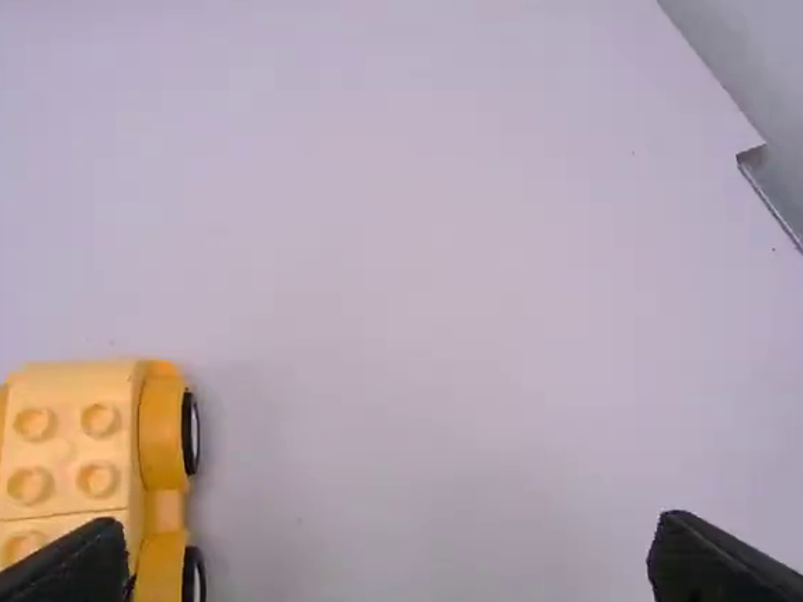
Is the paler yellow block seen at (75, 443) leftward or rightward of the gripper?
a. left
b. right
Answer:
a.
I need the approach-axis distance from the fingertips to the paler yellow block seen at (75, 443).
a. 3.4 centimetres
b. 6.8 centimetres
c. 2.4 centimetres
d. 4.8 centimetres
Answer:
d.
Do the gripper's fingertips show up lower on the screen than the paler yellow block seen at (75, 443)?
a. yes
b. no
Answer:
a.
